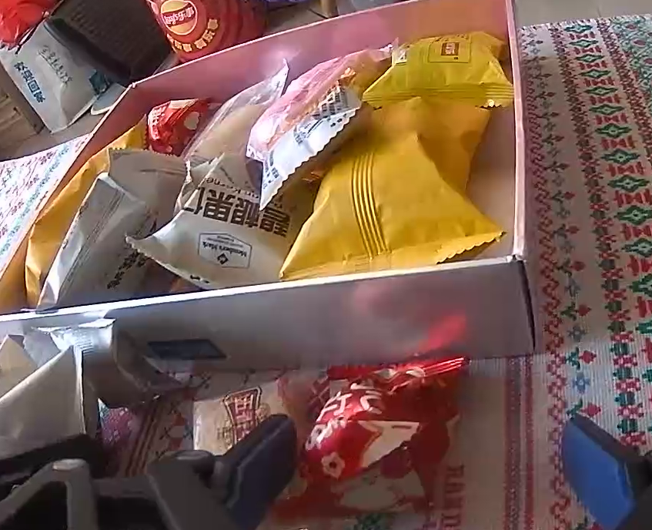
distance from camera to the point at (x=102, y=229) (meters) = 0.22
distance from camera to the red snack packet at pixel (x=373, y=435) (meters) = 0.14
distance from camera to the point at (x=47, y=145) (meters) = 1.48
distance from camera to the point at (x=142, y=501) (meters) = 0.08
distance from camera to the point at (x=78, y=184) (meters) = 0.27
